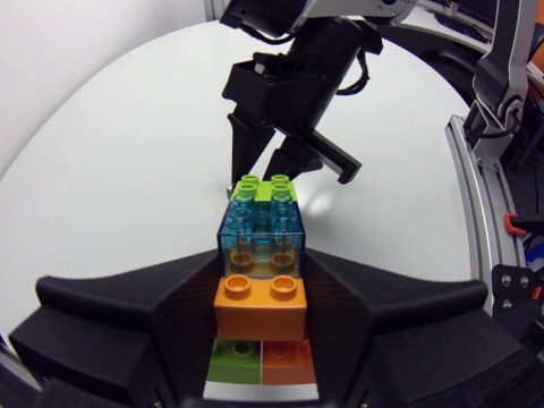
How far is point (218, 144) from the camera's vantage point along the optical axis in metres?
0.356

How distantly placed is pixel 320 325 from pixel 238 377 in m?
0.054

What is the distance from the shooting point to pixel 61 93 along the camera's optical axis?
18.28 inches

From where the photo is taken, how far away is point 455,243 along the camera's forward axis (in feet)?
0.858

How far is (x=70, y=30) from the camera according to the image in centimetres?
39.8

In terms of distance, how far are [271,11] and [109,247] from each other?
0.303 m

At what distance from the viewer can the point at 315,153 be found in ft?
0.690

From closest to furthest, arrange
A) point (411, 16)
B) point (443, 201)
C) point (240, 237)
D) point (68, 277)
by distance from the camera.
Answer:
point (240, 237) < point (68, 277) < point (443, 201) < point (411, 16)

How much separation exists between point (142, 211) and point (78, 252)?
10.7cm

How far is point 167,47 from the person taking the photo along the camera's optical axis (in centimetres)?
59.1

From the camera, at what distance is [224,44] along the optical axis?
56.6cm

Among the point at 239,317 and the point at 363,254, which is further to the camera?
the point at 363,254

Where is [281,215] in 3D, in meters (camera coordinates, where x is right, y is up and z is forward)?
(0.004, -0.005, 0.109)

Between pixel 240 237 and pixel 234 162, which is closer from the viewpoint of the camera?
pixel 240 237

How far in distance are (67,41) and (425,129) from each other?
85.4 centimetres

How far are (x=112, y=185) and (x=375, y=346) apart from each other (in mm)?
376

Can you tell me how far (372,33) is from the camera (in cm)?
18.6

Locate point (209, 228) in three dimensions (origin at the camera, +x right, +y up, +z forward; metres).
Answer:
(-0.070, -0.028, 0.283)

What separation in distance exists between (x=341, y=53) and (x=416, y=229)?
0.215 m

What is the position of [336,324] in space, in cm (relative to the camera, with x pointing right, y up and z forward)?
(1.6, -3.0, 5.7)

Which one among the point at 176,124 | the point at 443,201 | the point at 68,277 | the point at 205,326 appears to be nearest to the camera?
the point at 205,326

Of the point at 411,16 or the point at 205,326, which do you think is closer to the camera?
the point at 205,326

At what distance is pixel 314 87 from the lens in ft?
0.621
